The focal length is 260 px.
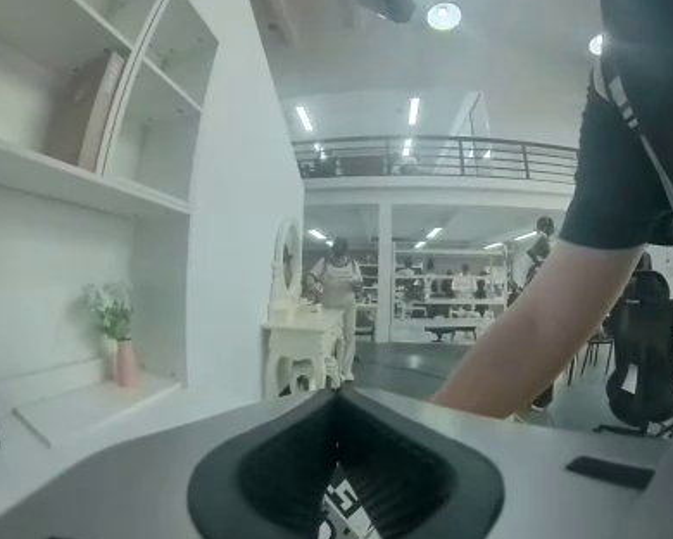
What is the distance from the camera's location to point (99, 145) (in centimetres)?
36.5

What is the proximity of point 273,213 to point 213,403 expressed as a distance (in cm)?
158.0

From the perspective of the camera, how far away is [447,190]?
397.3cm

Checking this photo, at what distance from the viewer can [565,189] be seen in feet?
11.88

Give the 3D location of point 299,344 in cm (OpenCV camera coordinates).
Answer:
(-24.9, 51.1, 171.7)

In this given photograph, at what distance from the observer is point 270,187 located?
6.061 feet

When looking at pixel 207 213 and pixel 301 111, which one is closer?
pixel 207 213

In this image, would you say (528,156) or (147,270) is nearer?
(147,270)

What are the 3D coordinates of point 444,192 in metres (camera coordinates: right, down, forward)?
(1.757, -1.244, 3.986)

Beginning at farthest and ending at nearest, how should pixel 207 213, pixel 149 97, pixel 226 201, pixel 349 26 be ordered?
pixel 349 26, pixel 226 201, pixel 207 213, pixel 149 97

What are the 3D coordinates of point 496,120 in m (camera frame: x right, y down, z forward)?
(2.965, -2.742, 4.009)

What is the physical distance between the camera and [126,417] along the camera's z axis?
1.455 ft

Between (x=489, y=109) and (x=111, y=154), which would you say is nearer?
(x=111, y=154)

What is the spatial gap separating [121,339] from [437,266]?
5.09 metres

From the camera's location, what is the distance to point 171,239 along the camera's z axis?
0.67m

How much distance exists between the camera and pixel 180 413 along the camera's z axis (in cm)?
52.2

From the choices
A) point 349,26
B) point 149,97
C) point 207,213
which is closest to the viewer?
point 149,97

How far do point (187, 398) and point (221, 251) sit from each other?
743 mm

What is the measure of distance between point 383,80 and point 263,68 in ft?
11.45

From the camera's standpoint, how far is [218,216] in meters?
1.14

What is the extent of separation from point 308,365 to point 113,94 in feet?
5.93

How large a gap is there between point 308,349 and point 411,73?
4.89m

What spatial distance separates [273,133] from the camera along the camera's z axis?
184.6cm
